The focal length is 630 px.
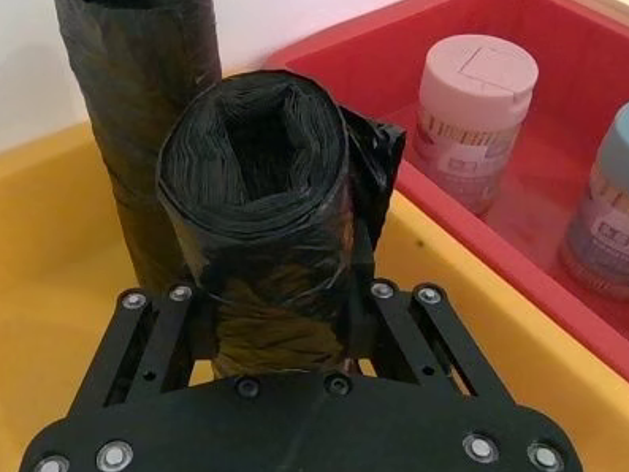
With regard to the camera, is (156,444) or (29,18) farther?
(29,18)

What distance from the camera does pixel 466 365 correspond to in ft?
0.459

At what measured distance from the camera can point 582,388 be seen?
203mm

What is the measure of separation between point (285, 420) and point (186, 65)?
11.6cm

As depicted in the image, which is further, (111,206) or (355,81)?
(355,81)

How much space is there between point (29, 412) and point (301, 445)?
18.5 centimetres

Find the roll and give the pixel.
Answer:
[268, 219]

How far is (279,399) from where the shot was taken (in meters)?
0.118

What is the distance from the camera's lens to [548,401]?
21.5 cm

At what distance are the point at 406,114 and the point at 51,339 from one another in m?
0.237

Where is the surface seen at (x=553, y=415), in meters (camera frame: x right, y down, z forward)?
(0.077, 0.058, 0.214)

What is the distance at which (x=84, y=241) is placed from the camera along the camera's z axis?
0.289m

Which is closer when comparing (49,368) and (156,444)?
(156,444)

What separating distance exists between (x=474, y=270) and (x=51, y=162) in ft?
0.571

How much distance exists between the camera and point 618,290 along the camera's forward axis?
294mm

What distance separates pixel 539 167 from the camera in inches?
14.60

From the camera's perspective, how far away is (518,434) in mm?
113

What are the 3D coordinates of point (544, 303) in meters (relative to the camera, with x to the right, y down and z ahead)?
(0.078, 0.023, 0.223)
